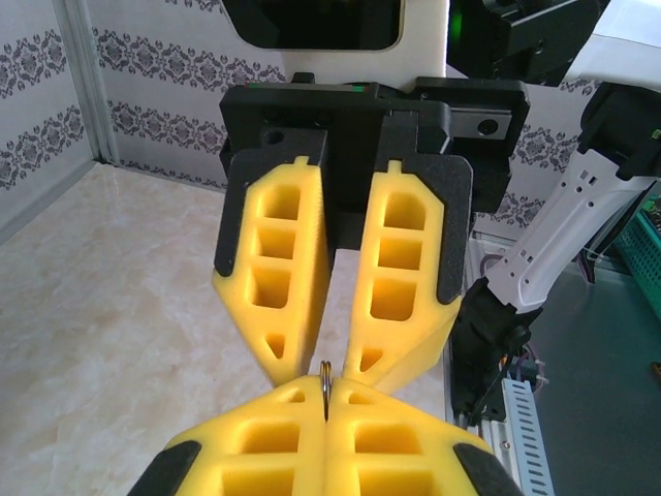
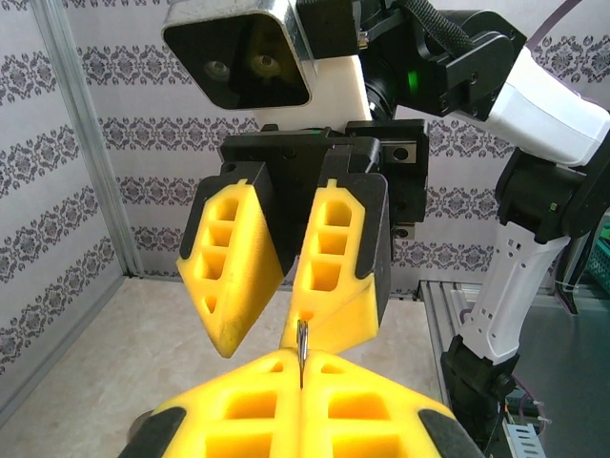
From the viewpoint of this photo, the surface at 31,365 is 69.9 cm away.
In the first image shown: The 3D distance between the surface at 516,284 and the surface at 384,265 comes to 43.0 cm.
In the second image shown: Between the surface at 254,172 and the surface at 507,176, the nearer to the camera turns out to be the surface at 254,172.
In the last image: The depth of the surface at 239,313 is 14.1 cm.
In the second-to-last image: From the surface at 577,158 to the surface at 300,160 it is 40.1 cm.
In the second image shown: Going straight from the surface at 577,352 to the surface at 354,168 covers 77.2 cm.
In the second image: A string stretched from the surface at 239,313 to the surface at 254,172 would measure 5.8 cm.
